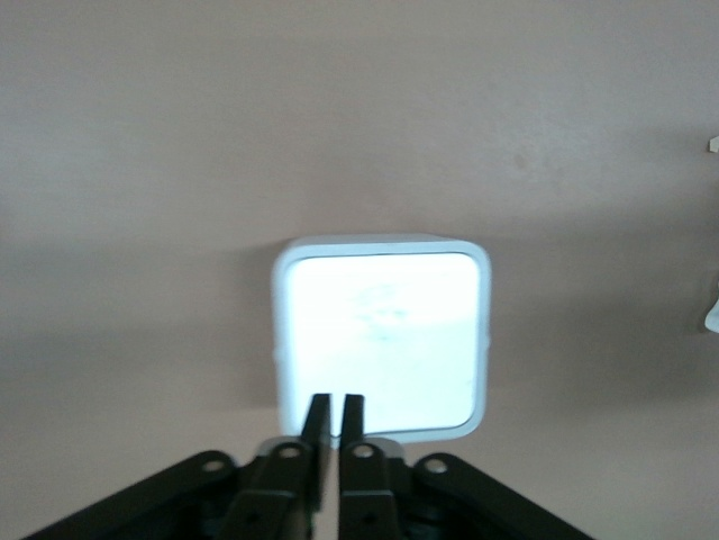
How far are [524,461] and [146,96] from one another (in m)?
0.511

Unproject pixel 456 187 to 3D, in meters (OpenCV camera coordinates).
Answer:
(0.088, -0.082, 0.407)

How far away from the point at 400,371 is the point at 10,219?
1.150 ft

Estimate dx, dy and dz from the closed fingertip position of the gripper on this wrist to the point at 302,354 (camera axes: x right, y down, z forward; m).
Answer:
(-0.030, -0.008, 0.131)

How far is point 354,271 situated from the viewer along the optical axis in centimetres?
28.9

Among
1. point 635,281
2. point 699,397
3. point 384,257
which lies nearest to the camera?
point 384,257

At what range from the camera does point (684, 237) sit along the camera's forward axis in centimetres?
44.5

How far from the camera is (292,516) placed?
93mm

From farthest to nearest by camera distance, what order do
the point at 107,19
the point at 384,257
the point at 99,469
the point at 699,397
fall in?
the point at 699,397 → the point at 99,469 → the point at 107,19 → the point at 384,257

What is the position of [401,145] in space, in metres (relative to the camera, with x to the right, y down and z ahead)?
(0.035, -0.117, 0.395)

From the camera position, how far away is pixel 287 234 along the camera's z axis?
1.299ft

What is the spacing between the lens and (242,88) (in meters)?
0.371

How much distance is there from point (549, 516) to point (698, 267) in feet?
1.574

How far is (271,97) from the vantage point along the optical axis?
0.376 meters

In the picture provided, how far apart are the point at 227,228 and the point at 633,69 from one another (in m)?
0.408

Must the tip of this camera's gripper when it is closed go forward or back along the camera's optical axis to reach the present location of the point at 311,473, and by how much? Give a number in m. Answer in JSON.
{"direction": "back", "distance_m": 0.045}

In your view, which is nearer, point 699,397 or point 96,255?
point 96,255

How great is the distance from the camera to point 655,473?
0.491 metres

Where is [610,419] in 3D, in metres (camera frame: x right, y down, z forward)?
(0.270, 0.157, 0.471)

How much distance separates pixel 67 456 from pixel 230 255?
246 millimetres

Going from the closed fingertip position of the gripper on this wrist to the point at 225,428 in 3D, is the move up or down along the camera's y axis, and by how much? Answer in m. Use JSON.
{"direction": "down", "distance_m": 0.086}

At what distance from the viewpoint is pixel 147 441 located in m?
0.413

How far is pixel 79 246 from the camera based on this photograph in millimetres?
377

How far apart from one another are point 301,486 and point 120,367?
0.363 metres

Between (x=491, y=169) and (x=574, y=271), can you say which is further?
(x=574, y=271)

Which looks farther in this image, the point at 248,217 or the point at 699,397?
the point at 699,397

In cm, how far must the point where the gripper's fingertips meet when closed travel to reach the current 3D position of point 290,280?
13.9
